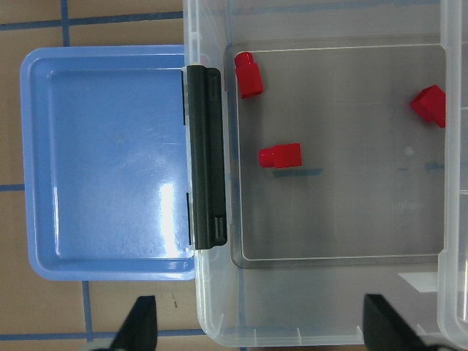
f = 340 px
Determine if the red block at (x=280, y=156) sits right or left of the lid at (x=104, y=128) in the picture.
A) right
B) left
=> A)
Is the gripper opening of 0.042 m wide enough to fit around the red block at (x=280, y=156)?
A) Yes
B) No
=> A)
